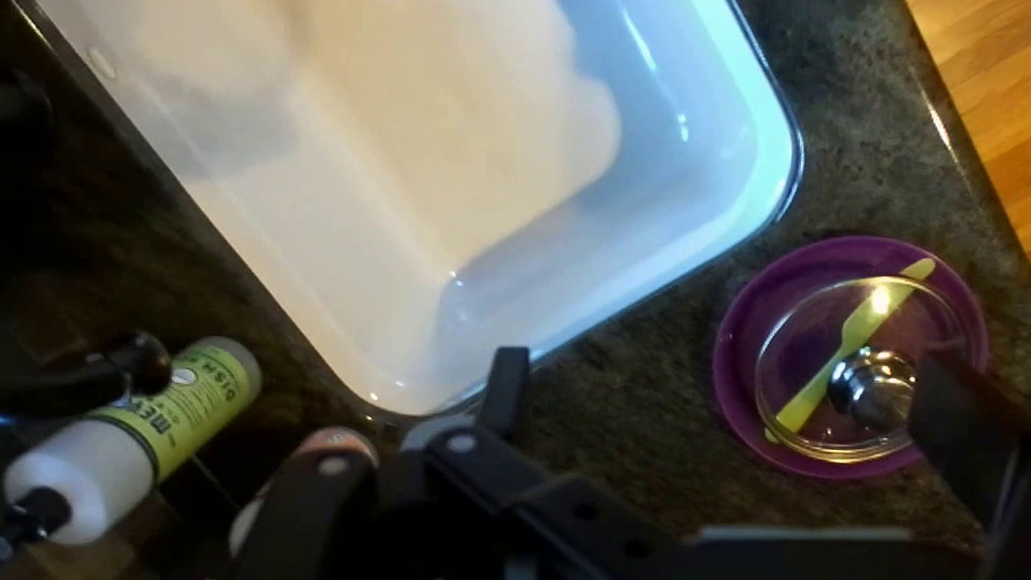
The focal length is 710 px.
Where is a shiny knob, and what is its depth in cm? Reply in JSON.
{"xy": [874, 389], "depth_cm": 48.1}
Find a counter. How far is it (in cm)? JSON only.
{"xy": [629, 415], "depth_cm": 55.1}
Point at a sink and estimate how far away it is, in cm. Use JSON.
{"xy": [696, 190], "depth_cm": 60.8}
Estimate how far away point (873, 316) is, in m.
0.490
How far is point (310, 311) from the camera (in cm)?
59.2
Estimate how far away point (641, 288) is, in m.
0.545
